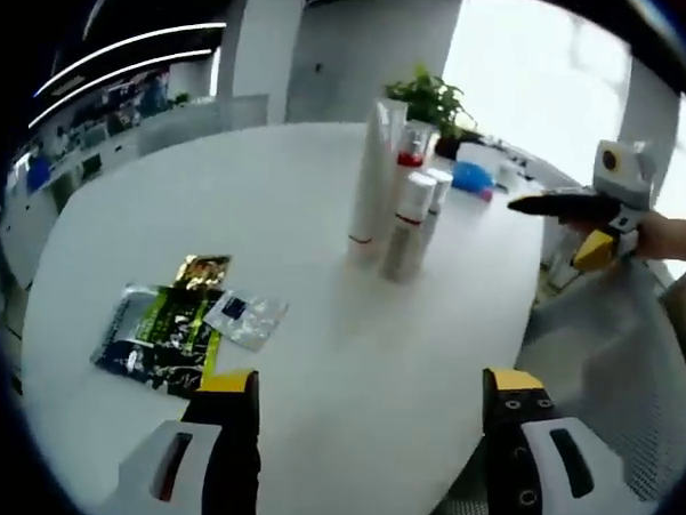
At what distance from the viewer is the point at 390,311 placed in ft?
0.796

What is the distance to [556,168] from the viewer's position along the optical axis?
4.454 ft

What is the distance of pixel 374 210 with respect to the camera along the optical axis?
0.818 ft

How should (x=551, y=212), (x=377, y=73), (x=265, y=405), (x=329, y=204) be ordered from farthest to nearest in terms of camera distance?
(x=377, y=73) > (x=329, y=204) > (x=551, y=212) > (x=265, y=405)

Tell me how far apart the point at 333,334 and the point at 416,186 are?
0.154 metres

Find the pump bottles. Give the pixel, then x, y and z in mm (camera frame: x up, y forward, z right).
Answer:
(406, 225), at (31, 227, 61)

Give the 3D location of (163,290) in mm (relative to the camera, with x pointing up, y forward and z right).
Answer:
(-34, 216, -203)

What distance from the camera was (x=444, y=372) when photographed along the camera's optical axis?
19.0 centimetres

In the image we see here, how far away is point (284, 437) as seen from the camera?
0.135 m

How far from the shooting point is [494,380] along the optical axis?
0.076 m

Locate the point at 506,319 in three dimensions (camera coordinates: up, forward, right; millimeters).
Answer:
(-76, 246, 204)

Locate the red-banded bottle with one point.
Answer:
[413, 143]

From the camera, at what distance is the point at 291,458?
0.123 metres

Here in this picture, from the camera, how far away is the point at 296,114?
2.962m

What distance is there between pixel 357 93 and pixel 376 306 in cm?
285.1

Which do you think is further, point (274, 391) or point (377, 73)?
point (377, 73)

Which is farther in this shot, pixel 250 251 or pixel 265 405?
pixel 250 251

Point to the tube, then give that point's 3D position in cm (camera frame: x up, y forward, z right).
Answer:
(374, 177), at (7.7, 22.2, 3.0)

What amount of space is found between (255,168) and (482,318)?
1.757 ft

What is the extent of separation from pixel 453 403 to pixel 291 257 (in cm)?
23.6
